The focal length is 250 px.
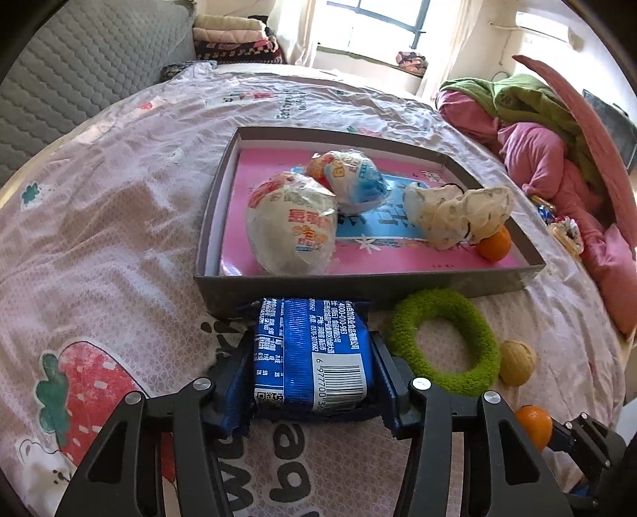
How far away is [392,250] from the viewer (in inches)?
7.05

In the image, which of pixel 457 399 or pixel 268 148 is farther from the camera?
pixel 268 148

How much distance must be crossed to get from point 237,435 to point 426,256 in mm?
177

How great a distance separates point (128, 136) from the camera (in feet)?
0.780

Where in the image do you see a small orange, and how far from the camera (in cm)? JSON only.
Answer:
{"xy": [494, 245], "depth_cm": 17.7}

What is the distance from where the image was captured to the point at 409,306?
12.7cm

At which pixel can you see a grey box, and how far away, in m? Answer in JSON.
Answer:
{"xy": [303, 286], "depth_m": 0.115}

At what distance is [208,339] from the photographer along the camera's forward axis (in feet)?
0.377

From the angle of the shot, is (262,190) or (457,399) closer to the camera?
(457,399)

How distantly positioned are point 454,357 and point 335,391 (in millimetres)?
89

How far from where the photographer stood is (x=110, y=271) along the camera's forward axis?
124 millimetres

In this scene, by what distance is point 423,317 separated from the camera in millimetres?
130

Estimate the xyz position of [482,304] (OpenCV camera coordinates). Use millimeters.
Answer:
(134, 25, 163)

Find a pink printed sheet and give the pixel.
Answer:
(100, 223)

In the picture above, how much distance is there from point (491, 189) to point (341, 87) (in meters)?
0.706

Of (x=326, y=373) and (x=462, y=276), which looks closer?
(x=326, y=373)

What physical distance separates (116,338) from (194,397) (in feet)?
0.231

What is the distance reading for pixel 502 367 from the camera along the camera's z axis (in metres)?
0.117

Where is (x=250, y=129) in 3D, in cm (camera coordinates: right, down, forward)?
(-7.5, -16.8, 24.6)

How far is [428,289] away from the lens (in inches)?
5.32

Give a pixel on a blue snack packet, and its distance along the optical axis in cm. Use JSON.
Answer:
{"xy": [315, 354], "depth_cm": 9.5}
